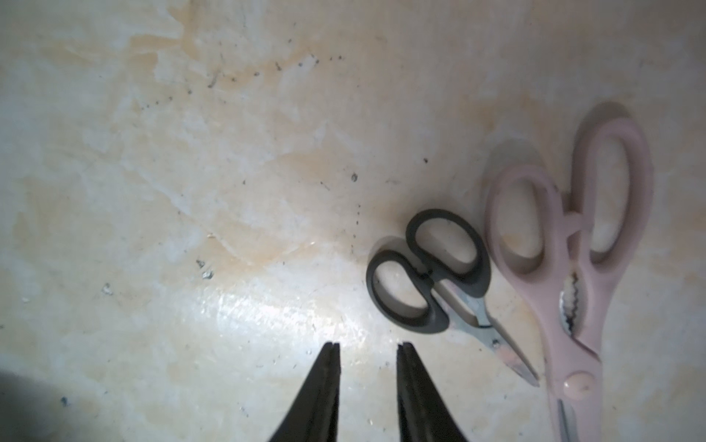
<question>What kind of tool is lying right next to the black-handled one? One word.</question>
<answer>Scissors</answer>
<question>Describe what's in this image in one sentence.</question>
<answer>A small black-handled pair of scissors and a larger pale pink pair lie on a beige, marble-patterned surface, with dark gripper fingers at the bottom edge.</answer>
<question>Measure the sideways offset of the small black scissors located at column 432, row 275 from the jaws.</question>
<answer>1.5 inches to the right</answer>
<question>lateral offset of the pink scissors located at column 594, row 313 from the gripper fingers?</question>
<answer>4.7 inches to the right</answer>
